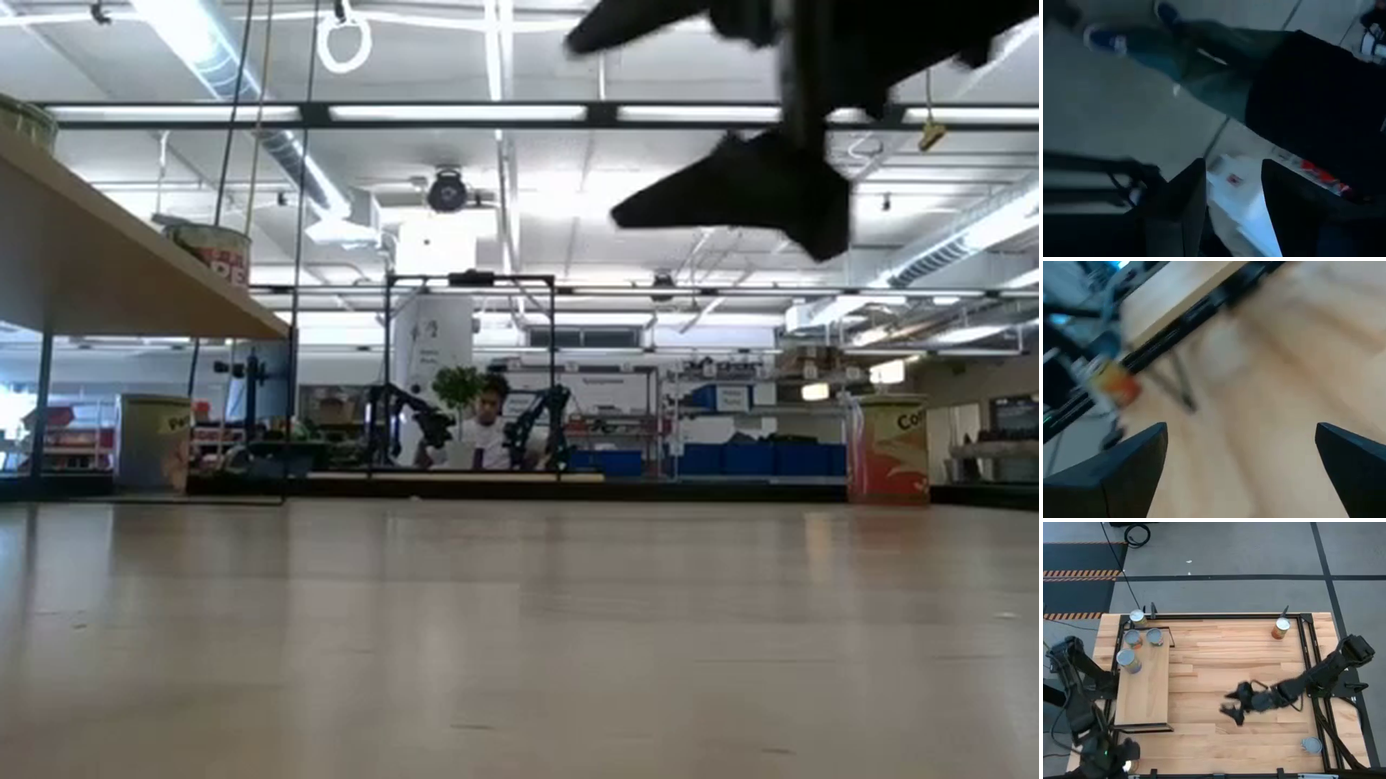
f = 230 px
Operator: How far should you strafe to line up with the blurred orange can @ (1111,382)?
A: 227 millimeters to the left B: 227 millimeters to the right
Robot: A
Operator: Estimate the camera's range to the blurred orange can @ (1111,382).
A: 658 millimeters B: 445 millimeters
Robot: B
